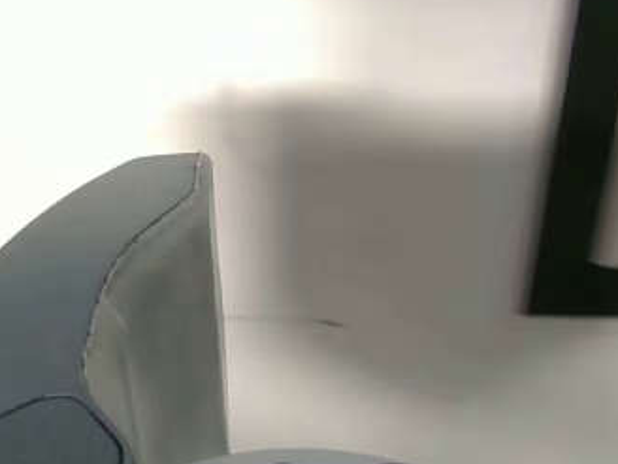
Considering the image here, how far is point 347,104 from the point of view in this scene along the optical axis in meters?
0.187

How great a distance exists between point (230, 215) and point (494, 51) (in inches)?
3.16

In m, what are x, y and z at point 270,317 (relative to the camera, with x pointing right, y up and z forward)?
(-0.012, -0.026, 0.228)

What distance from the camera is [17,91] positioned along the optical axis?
188 millimetres

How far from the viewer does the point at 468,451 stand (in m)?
0.255

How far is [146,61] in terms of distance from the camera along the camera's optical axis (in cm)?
18.2

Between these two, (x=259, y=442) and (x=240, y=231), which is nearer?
(x=240, y=231)

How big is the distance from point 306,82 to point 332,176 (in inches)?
1.08

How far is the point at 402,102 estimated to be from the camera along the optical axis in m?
0.186

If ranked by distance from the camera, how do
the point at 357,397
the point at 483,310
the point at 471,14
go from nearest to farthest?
the point at 471,14
the point at 483,310
the point at 357,397

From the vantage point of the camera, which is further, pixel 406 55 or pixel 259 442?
pixel 259 442

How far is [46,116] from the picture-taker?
19.2 centimetres

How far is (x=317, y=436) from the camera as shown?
257 millimetres

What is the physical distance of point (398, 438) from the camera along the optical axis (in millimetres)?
254

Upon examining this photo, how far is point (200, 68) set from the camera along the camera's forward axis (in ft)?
0.599

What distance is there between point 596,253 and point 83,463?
0.172m

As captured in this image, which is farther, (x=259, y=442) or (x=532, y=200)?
(x=259, y=442)

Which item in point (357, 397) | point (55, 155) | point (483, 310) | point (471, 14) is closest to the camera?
point (471, 14)

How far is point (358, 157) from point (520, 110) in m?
0.040

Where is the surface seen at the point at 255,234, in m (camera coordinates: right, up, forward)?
(-0.016, -0.001, 0.211)

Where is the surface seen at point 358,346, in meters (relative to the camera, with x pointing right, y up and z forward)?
(0.015, -0.035, 0.232)

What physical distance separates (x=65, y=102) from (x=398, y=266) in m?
0.103

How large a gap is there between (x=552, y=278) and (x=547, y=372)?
36mm
